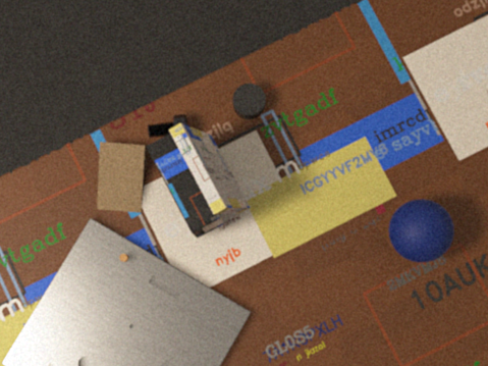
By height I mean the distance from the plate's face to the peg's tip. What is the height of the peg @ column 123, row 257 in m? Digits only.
0.01
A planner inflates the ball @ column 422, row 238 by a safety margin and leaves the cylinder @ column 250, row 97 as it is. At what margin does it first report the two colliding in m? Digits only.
0.18
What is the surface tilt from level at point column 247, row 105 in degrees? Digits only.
0
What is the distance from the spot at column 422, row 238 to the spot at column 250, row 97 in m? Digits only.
0.24
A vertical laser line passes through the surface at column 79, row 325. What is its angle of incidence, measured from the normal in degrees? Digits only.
0
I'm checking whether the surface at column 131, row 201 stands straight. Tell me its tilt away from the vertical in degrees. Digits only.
73
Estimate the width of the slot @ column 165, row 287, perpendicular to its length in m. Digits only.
0.01
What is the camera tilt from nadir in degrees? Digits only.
8
